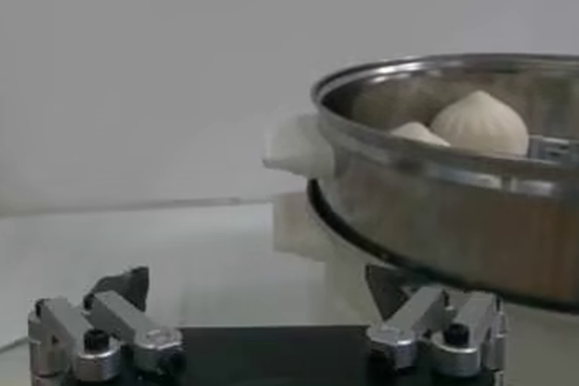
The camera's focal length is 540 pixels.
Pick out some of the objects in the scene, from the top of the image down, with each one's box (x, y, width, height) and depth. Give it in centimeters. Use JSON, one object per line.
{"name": "white steamed bun", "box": [431, 91, 99, 64], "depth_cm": 42.1}
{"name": "white steamed bun", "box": [391, 122, 59, 25], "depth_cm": 36.7}

